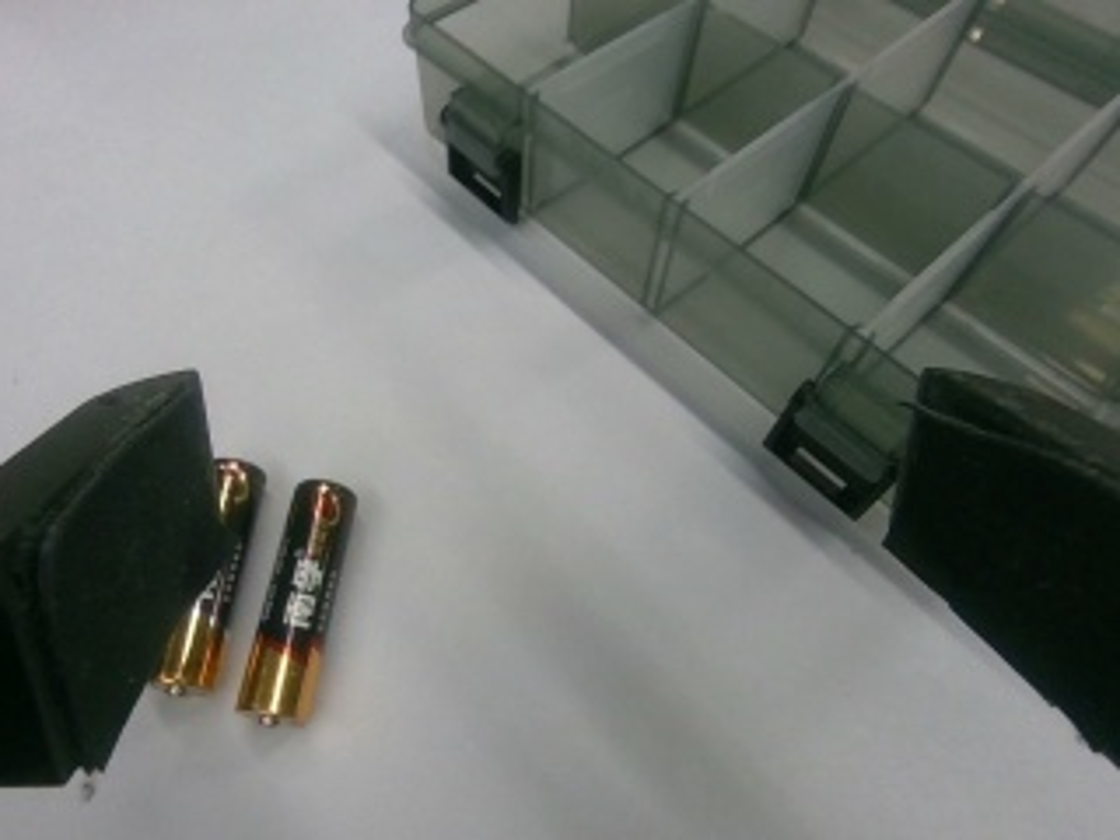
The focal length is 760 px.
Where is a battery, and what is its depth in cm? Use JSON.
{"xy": [281, 677], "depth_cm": 14.8}
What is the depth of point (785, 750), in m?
0.149
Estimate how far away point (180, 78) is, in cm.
25.2
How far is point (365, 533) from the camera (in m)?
0.173
